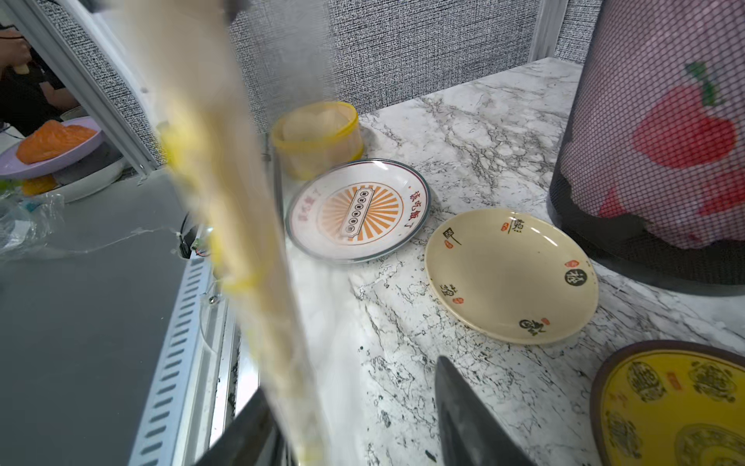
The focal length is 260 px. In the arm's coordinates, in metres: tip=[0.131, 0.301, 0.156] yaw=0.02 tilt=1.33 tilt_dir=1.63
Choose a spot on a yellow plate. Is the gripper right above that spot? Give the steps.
Yellow plate: at (666, 399)
Going straight down, the gripper lands at: (398, 464)
Gap right in the picture ~ 0.191 m
Gap up in the picture ~ 0.028 m
Picture right, in the arm's axes = (cos(yaw), sin(yaw)) = (cos(0.02), sin(0.02)) = (1.000, 0.020)
Picture up, in the arm's axes = (-sin(yaw), cos(yaw)) = (-0.020, 1.000)
Move = gap right * picture right + gap up * picture up = 0.191 * (1.000, 0.020) + 0.028 * (-0.020, 1.000) = (0.190, 0.032) m
New position = tip + move = (0.131, 0.301) + (0.190, 0.032) = (0.321, 0.333) m
Length of the move = sqrt(0.190**2 + 0.032**2) = 0.193 m
Lined up (within 0.02 m)? 0.193 >= 0.02, so no
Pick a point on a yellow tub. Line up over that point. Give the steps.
Yellow tub: at (309, 157)
Going straight down, the gripper lands at: (398, 464)
Gap right in the picture ~ -0.112 m
Gap up in the picture ~ 0.366 m
Picture right, in the arm's axes = (cos(yaw), sin(yaw)) = (cos(0.02), sin(0.02)) = (1.000, 0.020)
Picture up, in the arm's axes = (-sin(yaw), cos(yaw)) = (-0.020, 1.000)
Move = gap right * picture right + gap up * picture up = -0.112 * (1.000, 0.020) + 0.366 * (-0.020, 1.000) = (-0.119, 0.364) m
New position = tip + move = (0.131, 0.301) + (-0.119, 0.364) = (0.012, 0.665) m
Length of the move = sqrt((-0.119)**2 + 0.364**2) = 0.383 m
Lined up before moving (within 0.02 m)? 0.383 >= 0.02, so no
